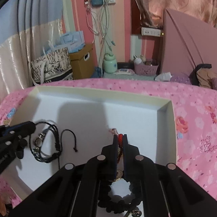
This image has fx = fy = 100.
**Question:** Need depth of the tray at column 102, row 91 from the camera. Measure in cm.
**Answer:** 18.9 cm

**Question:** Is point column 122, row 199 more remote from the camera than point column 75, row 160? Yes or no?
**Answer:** no

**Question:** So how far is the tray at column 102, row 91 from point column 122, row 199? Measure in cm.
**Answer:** 17.9 cm

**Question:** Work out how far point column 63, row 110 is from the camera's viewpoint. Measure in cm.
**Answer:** 20.9 cm

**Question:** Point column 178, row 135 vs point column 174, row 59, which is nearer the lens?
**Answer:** point column 178, row 135

